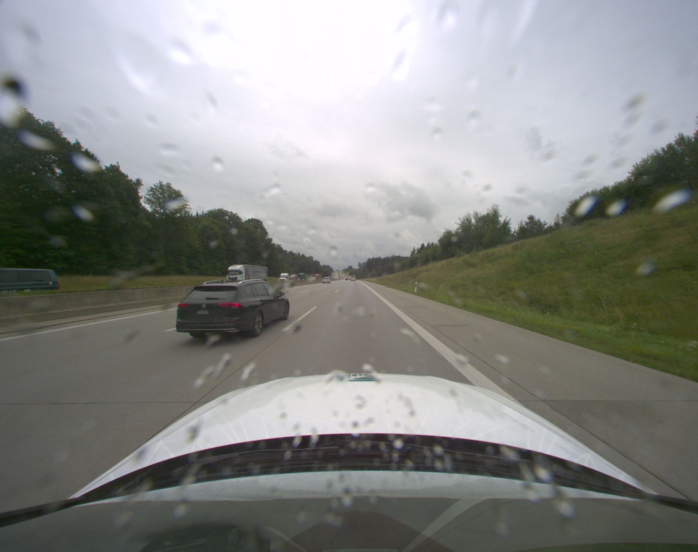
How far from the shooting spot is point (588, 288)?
11.4 m

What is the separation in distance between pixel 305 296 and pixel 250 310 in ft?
49.0

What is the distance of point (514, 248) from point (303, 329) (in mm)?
29513

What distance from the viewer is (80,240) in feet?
156

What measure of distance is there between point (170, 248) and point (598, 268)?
275 feet

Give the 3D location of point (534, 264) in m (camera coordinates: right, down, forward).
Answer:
(12.46, -0.70, 18.00)

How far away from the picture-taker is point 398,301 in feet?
52.1

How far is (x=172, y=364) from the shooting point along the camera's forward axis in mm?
4642

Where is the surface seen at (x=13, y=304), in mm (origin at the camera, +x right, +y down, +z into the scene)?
(-11241, 977, 8630)

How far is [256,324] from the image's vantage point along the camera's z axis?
670cm

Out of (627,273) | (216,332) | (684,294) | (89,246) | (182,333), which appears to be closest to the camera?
(182,333)

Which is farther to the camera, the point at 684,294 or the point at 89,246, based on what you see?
the point at 89,246

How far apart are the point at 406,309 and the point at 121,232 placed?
204 ft

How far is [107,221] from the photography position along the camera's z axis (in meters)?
44.5

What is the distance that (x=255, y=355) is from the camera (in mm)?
5137

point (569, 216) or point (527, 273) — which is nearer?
point (527, 273)

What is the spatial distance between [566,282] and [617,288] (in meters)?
3.25

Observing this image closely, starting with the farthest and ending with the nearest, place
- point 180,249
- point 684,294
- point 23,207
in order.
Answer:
point 180,249, point 23,207, point 684,294

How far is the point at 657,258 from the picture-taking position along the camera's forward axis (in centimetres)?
1157

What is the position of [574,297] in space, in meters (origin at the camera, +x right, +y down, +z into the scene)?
(9.64, 0.99, 11.39)

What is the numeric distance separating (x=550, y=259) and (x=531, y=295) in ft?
24.8

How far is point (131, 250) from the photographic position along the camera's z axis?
52.8 m

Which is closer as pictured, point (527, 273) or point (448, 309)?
point (448, 309)
